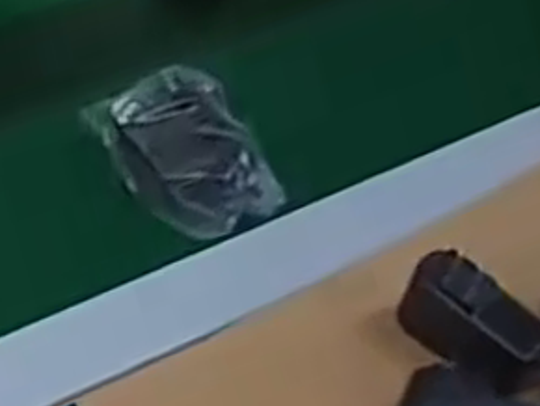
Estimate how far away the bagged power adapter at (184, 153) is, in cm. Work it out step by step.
Edge pixels: (139, 79), (234, 233)
Physical size ≈ 10.3 cm
Apparent size = √((234 − 139)² + (233 − 79)²) = 181 px
Focal length ≈ 1240 px
Depth = focal length × physical size ÷ apparent size = 1240 × 10.3 ÷ 181 = 70.6 cm
